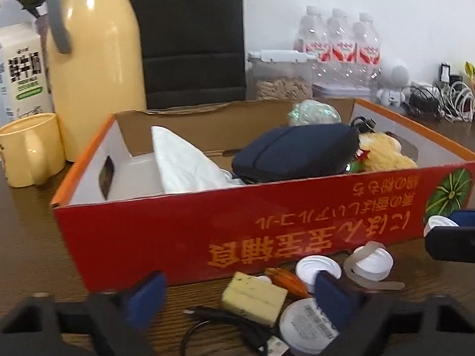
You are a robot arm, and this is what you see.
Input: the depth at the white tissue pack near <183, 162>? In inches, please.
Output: It's about 9.7 in away.
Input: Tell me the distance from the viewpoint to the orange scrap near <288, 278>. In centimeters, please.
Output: Close to 18.8 cm.
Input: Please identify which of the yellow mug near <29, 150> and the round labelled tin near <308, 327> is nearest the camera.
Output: The closer one is the round labelled tin.
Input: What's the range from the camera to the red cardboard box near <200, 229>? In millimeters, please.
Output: Estimated at 176 mm.
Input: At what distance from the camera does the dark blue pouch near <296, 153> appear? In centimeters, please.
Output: 22.6 cm, roughly.
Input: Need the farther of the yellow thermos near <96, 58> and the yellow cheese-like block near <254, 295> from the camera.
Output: The yellow thermos, it's more distant.
